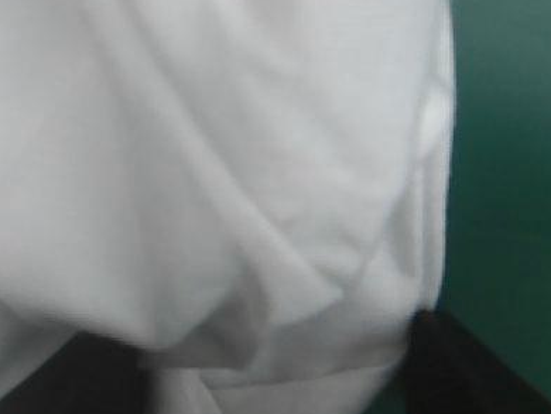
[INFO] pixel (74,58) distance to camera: 9.6 cm
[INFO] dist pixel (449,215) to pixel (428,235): 0.5 cm
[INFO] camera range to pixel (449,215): 11.0 cm
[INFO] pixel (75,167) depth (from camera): 10.2 cm
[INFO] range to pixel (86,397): 9.2 cm
